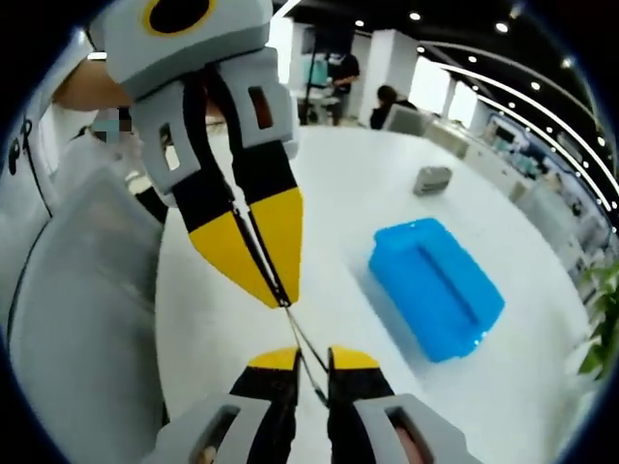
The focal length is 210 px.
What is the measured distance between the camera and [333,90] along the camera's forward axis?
1.99 m

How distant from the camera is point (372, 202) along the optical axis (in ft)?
1.20

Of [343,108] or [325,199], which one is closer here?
[325,199]

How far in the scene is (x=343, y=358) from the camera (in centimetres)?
9.0

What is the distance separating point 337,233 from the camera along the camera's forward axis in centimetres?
29.6

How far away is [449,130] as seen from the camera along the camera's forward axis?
2.40 m

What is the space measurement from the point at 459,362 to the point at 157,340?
0.34 m

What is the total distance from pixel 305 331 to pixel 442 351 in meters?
0.14

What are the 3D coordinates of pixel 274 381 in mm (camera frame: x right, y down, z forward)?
(-15, 53, 67)

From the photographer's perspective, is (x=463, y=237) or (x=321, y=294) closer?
(x=321, y=294)

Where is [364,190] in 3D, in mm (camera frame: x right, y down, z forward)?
(104, -112, 390)

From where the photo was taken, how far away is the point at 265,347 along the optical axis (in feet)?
0.58

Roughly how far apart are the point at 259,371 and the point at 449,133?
12.651 feet

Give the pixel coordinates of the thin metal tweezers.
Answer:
(309, 371)

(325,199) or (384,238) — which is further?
(325,199)

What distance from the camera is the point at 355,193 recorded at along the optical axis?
37.9 centimetres

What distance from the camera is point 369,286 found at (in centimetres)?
23.7

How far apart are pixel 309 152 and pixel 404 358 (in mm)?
508
